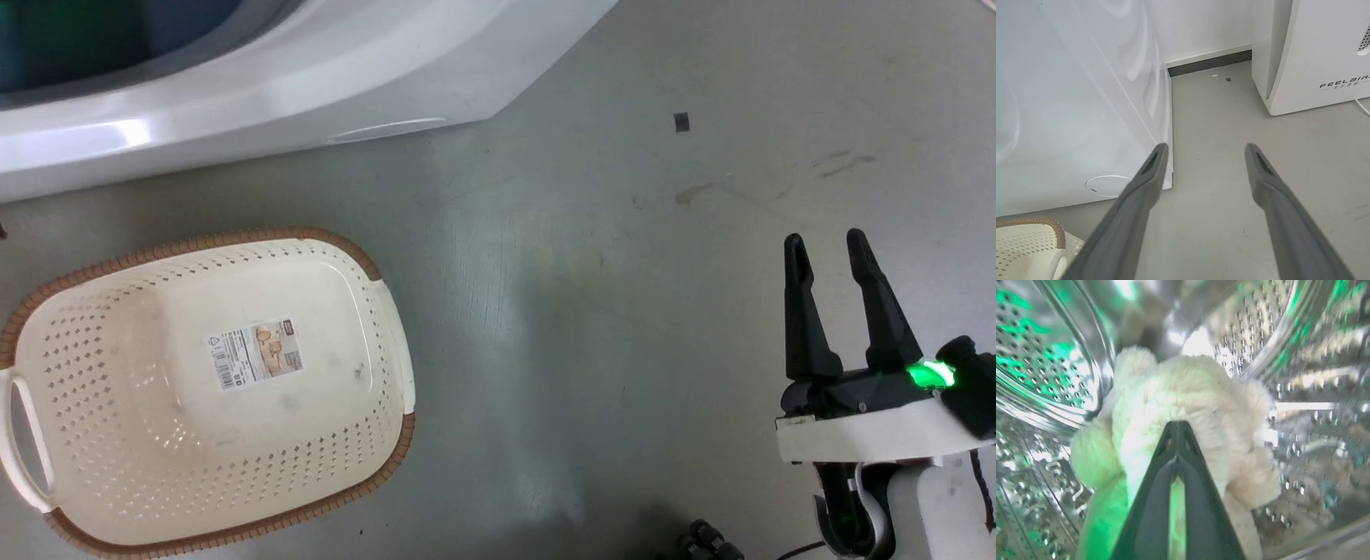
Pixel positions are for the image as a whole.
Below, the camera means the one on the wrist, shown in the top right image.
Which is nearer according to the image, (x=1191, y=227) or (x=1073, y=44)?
(x=1073, y=44)

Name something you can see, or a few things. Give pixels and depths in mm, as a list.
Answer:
- FEELBIRD appliance (1324, 50): 371 mm

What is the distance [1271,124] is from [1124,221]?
1.833ft

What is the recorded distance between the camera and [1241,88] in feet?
2.18

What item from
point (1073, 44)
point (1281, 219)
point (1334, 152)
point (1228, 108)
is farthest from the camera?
point (1228, 108)

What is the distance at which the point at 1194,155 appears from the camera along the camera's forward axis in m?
0.55

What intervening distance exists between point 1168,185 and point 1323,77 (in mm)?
458

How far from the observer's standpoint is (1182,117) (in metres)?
0.65

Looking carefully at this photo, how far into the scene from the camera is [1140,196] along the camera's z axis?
7.7cm

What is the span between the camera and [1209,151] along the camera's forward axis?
542mm

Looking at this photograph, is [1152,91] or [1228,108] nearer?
[1152,91]

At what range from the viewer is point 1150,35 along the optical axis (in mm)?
582

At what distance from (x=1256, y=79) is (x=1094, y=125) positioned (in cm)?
50.9

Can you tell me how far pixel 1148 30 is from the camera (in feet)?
1.89

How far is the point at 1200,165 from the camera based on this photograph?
52.1cm

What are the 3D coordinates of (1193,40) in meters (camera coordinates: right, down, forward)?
(0.037, -0.364, 0.692)

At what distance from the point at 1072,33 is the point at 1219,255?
432 millimetres

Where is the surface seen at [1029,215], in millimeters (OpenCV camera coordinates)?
(-406, 200, 535)
